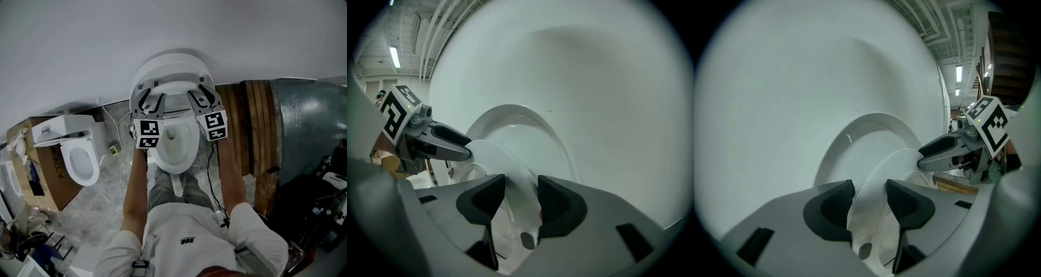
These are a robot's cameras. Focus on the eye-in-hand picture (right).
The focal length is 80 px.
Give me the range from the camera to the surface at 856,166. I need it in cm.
16.5 cm
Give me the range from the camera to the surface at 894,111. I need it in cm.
30.3 cm
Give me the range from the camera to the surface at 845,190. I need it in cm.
7.7 cm
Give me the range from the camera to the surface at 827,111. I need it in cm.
16.8 cm
